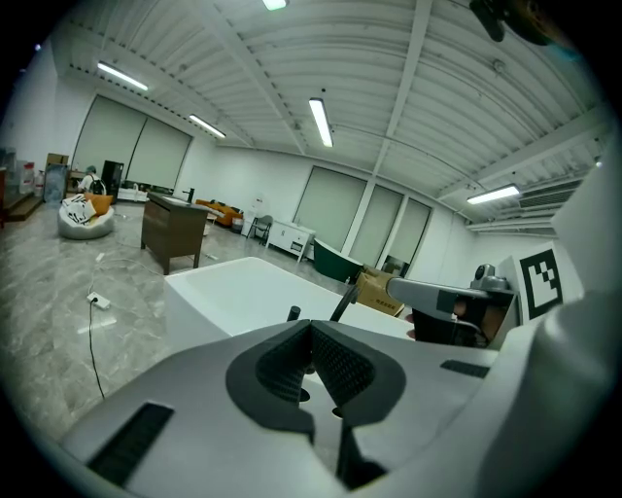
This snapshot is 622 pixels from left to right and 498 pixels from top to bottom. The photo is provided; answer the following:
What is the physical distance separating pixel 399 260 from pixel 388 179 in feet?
7.14

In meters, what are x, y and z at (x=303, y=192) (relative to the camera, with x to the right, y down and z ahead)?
(-0.200, -1.627, 4.035)

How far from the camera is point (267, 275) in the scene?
1073 millimetres

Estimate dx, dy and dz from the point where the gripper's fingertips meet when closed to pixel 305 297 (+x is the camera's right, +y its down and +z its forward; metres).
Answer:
(-0.045, 0.301, 0.937)

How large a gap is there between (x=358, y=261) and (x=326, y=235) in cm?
110.9

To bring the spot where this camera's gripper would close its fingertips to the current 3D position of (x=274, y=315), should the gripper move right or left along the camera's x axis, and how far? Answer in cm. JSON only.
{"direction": "left", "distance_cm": 18.0}

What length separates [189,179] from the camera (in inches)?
162.59

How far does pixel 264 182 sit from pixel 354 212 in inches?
112.13

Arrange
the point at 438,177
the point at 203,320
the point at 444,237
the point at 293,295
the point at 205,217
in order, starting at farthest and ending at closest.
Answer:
the point at 444,237
the point at 438,177
the point at 205,217
the point at 293,295
the point at 203,320

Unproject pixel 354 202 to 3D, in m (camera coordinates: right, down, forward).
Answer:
(1.161, -1.235, 3.739)

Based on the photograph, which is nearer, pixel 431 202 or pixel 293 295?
pixel 293 295

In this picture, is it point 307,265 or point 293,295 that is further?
point 307,265

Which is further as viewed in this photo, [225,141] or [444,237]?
[225,141]

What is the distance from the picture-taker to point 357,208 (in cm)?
373.0

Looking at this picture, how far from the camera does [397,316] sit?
2.23 meters

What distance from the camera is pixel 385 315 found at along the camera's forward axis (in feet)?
3.19

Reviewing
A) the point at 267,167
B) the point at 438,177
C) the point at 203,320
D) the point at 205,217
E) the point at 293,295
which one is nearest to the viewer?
the point at 203,320

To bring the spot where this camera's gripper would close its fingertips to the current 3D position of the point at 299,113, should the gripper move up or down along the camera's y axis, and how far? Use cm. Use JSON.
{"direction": "up", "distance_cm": 266.8}

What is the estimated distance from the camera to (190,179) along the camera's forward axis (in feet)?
13.68

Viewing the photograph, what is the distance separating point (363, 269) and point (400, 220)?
1695mm

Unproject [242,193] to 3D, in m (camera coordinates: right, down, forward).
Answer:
(-2.257, -1.854, 4.443)

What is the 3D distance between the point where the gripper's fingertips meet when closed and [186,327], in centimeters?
71.2

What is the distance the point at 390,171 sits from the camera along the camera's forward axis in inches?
124.71

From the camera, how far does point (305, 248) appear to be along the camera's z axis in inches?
144.98

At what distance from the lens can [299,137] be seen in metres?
3.05

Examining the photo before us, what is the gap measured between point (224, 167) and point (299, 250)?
432.7 cm

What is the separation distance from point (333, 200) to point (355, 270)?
195.8 cm
